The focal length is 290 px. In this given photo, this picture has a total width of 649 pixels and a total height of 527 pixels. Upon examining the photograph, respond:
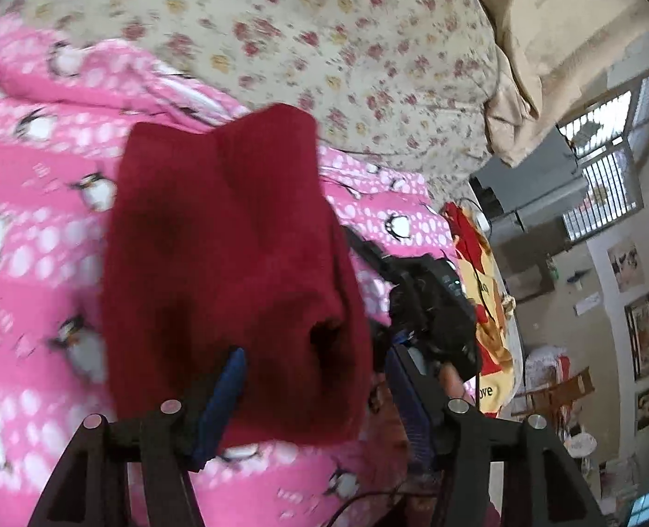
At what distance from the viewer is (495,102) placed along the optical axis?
0.553m

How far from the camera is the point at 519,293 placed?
9.729ft

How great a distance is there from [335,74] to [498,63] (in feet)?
1.540

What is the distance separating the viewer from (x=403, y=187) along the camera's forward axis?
0.551 m

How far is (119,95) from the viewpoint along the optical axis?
20.9cm

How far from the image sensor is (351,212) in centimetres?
45.7

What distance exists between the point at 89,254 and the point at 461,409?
240 millimetres

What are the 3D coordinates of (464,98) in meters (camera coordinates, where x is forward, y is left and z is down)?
(0.527, -0.326, -0.388)

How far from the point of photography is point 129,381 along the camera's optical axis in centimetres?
13.1

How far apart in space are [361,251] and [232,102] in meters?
0.240

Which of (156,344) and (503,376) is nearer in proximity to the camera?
(156,344)

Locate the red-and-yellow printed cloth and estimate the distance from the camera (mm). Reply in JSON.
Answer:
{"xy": [488, 318], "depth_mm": 505}

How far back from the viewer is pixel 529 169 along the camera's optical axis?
846mm

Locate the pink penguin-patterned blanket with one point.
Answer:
(16, 290)

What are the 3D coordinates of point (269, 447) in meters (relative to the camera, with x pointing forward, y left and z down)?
(0.189, 0.043, 0.145)

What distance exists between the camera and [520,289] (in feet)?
9.689

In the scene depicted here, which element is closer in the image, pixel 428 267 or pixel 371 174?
pixel 428 267

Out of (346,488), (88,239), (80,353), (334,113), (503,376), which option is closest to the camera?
(80,353)

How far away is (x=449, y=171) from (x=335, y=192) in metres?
0.419
